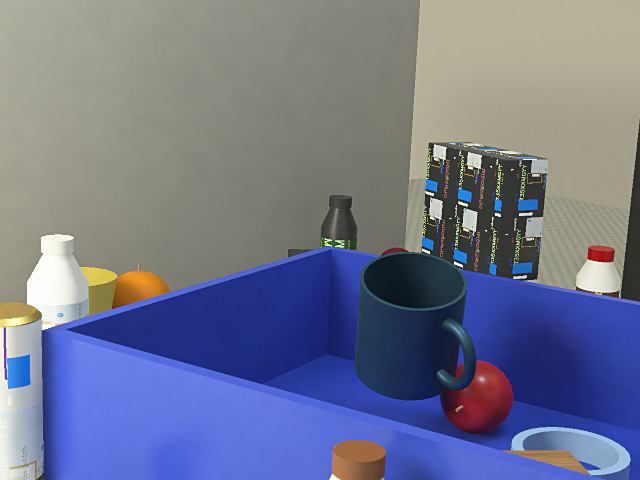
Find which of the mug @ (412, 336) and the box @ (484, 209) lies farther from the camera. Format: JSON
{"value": "box"}
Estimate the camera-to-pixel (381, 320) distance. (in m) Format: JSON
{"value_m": 0.816}
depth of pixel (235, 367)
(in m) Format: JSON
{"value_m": 0.950}
